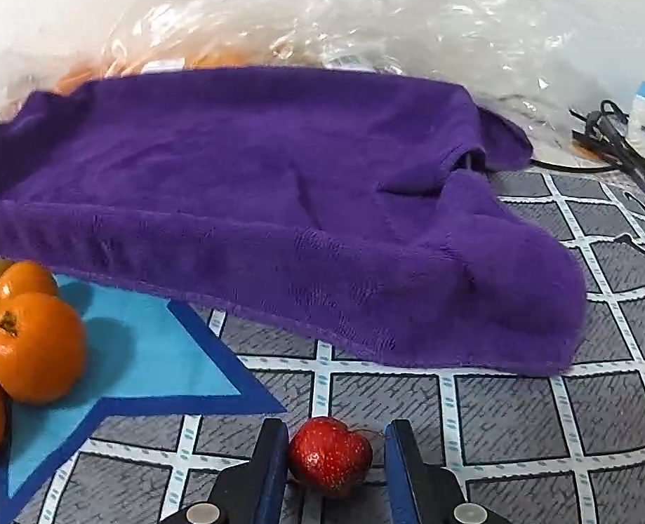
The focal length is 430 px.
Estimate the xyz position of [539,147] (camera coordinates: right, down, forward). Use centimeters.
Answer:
(15.8, -9.0, 28.6)

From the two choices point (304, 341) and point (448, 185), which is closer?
point (304, 341)

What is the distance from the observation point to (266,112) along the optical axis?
310 mm

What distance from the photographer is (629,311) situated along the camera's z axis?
0.517 feet

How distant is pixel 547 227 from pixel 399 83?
0.481 ft

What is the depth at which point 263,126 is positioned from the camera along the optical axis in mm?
292

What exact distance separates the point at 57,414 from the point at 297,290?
10.2 cm

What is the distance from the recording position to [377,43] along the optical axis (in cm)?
32.5

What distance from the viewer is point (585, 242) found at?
19.4 centimetres

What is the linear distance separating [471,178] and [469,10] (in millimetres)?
252

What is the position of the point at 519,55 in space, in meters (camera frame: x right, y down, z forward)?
(0.174, -0.195, 0.334)

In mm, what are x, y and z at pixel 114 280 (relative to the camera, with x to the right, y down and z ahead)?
(-91, 6, 175)

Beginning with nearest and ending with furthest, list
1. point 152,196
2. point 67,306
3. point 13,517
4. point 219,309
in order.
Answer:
1. point 13,517
2. point 67,306
3. point 219,309
4. point 152,196

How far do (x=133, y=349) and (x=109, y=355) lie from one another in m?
0.010

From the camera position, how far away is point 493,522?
0.065m

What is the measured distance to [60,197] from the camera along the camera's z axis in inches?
9.40

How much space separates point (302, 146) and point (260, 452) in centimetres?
20.7

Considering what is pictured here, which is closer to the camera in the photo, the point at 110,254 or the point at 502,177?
the point at 110,254

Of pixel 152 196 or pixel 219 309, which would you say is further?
pixel 152 196

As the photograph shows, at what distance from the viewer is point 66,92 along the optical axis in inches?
12.85

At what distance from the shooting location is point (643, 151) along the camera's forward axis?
295mm

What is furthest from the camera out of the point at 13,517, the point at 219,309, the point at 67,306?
the point at 219,309

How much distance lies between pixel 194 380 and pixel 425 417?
0.263 feet
